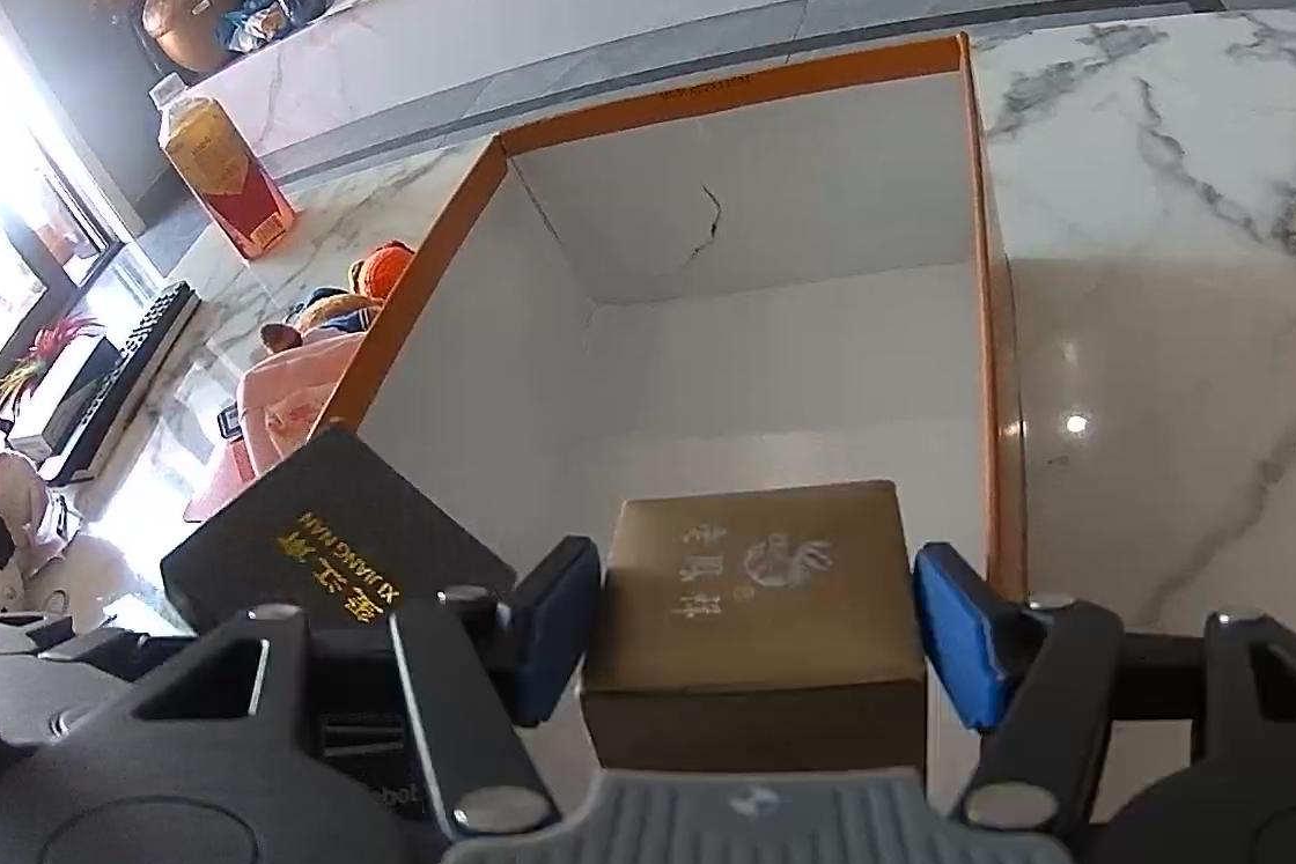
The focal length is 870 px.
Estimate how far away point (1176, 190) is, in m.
0.380
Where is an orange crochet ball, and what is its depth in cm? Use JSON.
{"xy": [372, 270], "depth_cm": 49.3}
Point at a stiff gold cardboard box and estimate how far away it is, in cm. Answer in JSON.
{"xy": [758, 641], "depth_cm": 11.1}
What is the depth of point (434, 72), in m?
1.942
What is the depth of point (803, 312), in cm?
39.2
